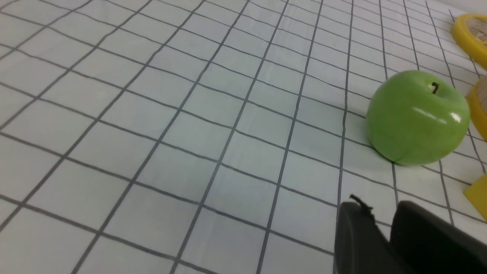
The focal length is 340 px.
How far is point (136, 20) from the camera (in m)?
0.36
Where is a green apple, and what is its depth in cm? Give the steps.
Pixel: (416, 118)
Endpoints: (391, 161), (441, 79)
Size in the image = √((441 - 391)² + (161 - 79)²) = 96 px
Actual size ≈ 8.0 cm
Depth = focal length · actual size / size in the image = 340 · 8.0 / 96 = 28.3 cm
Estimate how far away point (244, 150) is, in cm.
27.6
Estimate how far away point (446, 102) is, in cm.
27.3
